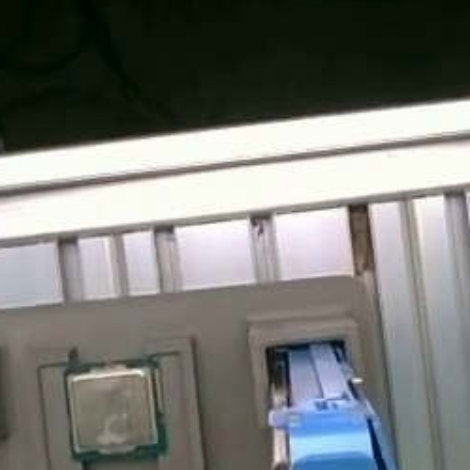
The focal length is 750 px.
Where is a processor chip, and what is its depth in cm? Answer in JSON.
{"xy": [115, 414], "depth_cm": 28.4}
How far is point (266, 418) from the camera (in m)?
0.257
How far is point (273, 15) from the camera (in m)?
1.128
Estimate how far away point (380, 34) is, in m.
1.129
